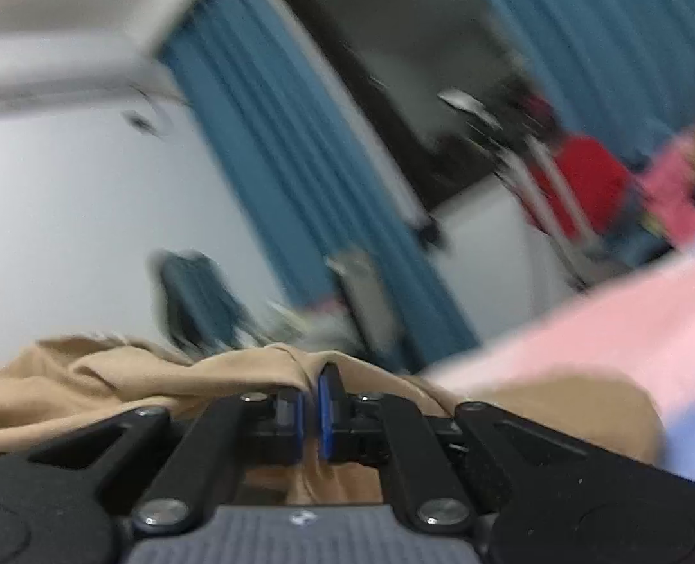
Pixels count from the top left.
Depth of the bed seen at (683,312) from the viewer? About 45cm.
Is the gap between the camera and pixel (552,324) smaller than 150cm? Yes.
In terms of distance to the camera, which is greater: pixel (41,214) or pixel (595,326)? Pixel (41,214).
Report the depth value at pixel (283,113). About 202cm.
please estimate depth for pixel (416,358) About 189cm.
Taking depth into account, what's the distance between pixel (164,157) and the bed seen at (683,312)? About 212cm.
